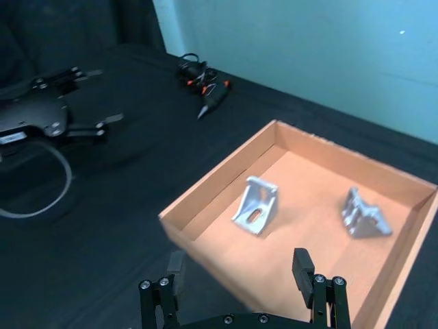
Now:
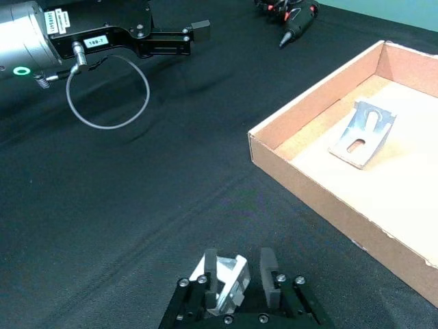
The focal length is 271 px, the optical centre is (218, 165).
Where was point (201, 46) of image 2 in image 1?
[129, 117]
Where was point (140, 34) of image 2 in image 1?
[55, 132]
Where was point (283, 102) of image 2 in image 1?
[199, 173]
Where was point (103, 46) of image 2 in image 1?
[20, 140]
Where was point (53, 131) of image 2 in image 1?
out of view
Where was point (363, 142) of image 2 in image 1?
[260, 212]
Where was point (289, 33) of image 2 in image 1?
[206, 107]
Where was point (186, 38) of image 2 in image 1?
[100, 132]
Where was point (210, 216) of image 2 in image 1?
[127, 296]
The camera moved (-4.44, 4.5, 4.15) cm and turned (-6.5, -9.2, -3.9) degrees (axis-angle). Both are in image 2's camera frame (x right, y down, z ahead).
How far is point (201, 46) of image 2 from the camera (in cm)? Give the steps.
Same point in image 1: (129, 117)
Lens distortion: small
Without the rotation = (129, 117) rotated by (6.5, 9.2, 3.9) degrees = (178, 82)
Shift in y = 82 − 46 = 36 px
Pixels from centre = 82 − 165 = -83 px
Depth = (focal length × move down − pixels from centre × move ahead) / shift = (271 × 4.5 − (-83) × 4.15) / 36 = (1219.5 − (-344.45)) / 36 = 1563.95 / 36 = 43.4 cm
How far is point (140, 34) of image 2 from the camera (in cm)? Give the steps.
Same point in image 1: (55, 132)
Lens distortion: small
Without the rotation = (55, 132) rotated by (6.5, 9.2, 3.9) degrees = (110, 95)
Shift in y = 95 − 34 = 61 px
Pixels from centre = 95 − 165 = -70 px
Depth = (focal length × move down − pixels from centre × move ahead) / shift = (271 × 4.5 − (-70) × 4.15) / 61 = (1219.5 − (-290.5)) / 61 = 1510 / 61 = 24.8 cm
